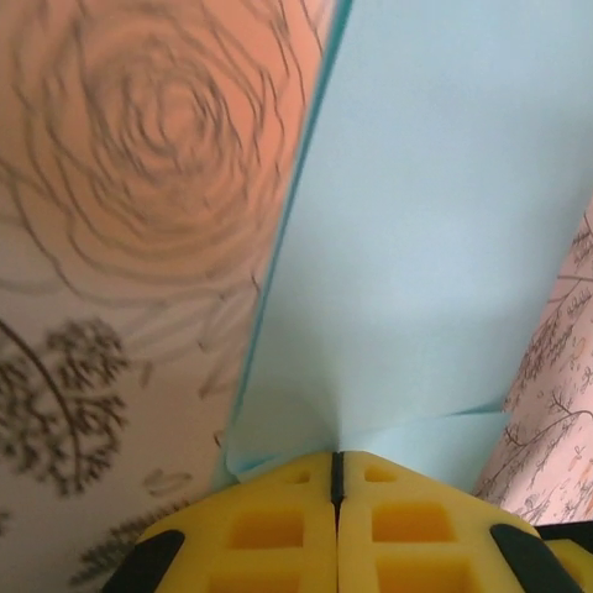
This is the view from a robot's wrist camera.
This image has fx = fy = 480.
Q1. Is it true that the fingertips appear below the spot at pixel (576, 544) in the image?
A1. no

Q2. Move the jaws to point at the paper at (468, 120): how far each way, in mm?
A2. 24 millimeters to the right / 63 millimeters up

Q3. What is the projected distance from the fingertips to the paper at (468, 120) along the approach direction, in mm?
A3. 24 millimeters

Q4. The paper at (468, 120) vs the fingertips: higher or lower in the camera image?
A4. higher

